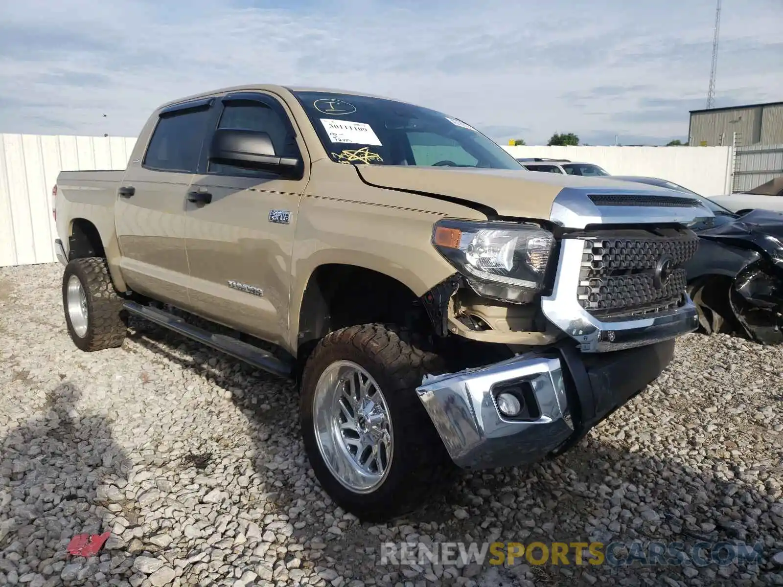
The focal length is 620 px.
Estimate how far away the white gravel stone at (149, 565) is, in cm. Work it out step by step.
Edge pixels: (134, 560), (163, 565)
Real size ≈ 12.1 cm
Size in the image = √((163 - 134)² + (565 - 560)²) = 29 px
Depth = focal length × real size / size in the image = 620 × 12.1 / 29 = 258.7 cm
